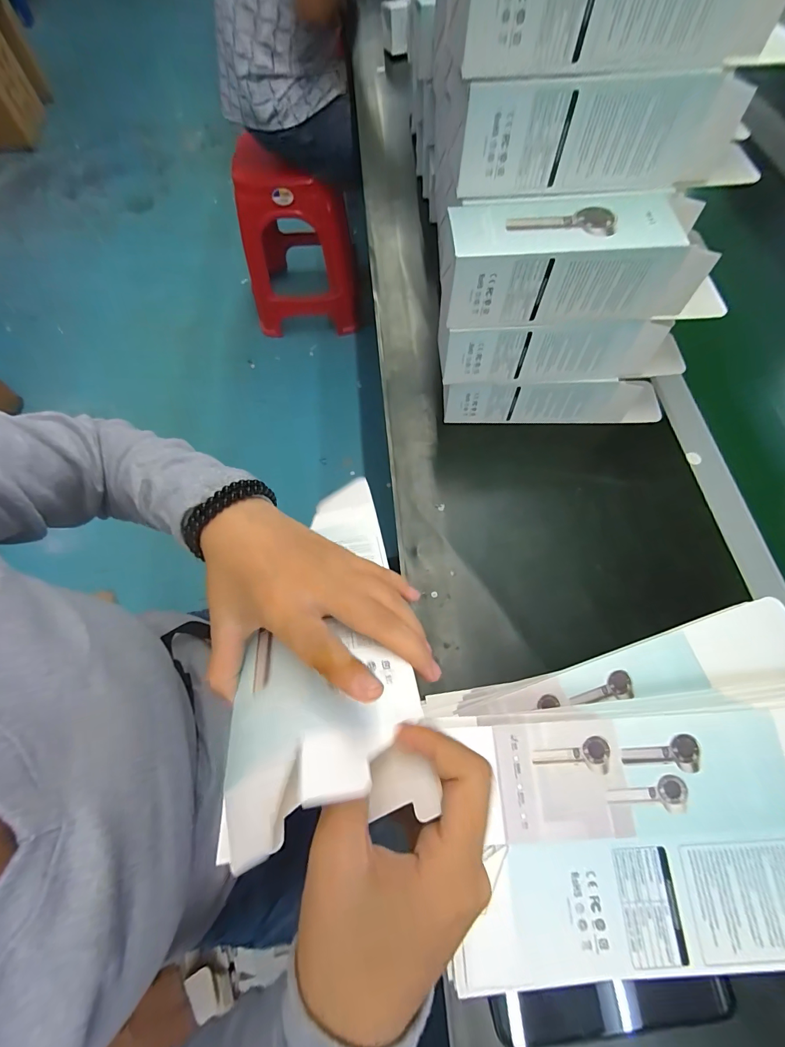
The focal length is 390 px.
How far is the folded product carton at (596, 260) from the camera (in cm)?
30.1
